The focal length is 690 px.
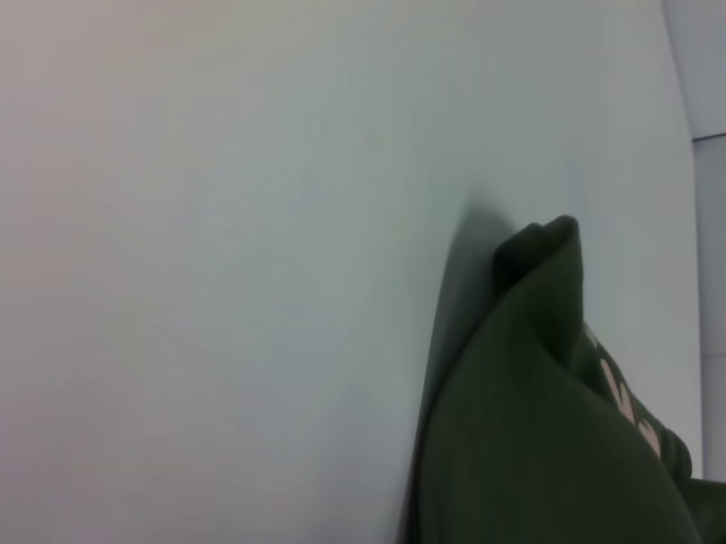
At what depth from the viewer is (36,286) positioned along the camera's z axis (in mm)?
114

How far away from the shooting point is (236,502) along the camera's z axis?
14.7 cm

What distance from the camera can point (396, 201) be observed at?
224mm

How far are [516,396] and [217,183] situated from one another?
0.148 meters

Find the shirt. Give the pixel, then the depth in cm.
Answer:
(533, 453), 25.3 cm

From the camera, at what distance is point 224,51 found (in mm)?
159

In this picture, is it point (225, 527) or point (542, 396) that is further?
point (542, 396)

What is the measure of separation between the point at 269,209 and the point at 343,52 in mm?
65

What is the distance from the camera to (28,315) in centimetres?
11.2

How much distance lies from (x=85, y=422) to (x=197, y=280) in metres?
0.037

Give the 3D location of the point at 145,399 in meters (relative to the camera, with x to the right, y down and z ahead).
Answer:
(-0.039, 0.023, 0.129)

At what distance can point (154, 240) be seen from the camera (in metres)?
0.136

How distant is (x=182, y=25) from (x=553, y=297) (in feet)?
0.547

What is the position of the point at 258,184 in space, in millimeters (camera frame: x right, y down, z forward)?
(-23, -22, 164)

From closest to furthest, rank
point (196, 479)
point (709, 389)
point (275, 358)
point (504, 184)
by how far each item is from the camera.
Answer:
point (196, 479)
point (275, 358)
point (504, 184)
point (709, 389)

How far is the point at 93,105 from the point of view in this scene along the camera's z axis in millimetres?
127

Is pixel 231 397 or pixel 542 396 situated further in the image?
pixel 542 396

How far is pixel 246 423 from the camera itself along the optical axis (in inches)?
5.99
